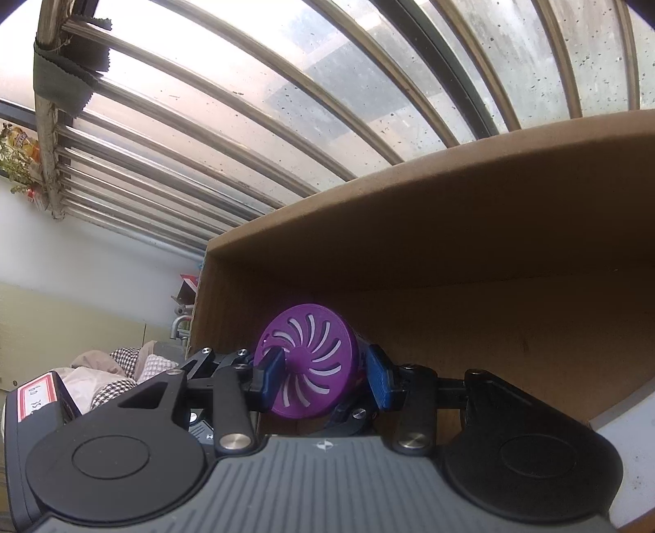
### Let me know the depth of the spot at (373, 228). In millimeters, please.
Somewhere near 130 mm.

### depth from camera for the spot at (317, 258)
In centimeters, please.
The spot at (317, 258) sits about 18.0 cm away.

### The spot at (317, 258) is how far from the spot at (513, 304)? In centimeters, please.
Just about 11.9 cm.

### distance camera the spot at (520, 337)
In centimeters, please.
It's about 14.3 cm away.

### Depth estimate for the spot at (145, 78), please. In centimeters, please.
Approximately 37.2 cm.

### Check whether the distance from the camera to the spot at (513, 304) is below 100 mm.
No

